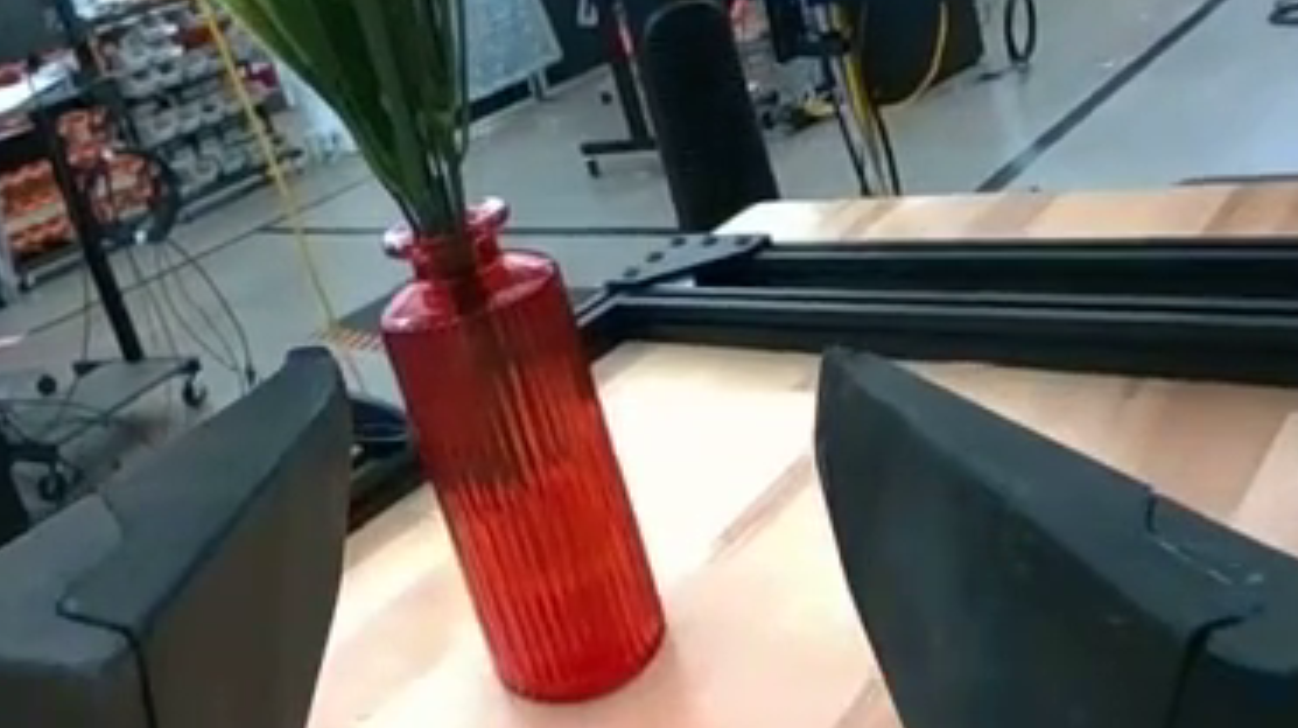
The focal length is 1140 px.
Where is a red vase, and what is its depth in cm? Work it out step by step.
Location: (519, 477)
Endpoints: (461, 274), (595, 698)
Size in pixels = sqrt((595 - 461)**2 + (698 - 274)**2) = 445 px
Physical size ~ 12.0 cm
Depth = focal length * physical size / size in pixels = 1140 * 12.0 / 445 = 30.7 cm
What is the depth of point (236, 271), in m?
4.670
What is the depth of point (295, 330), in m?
3.681
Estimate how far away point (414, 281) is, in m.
0.307
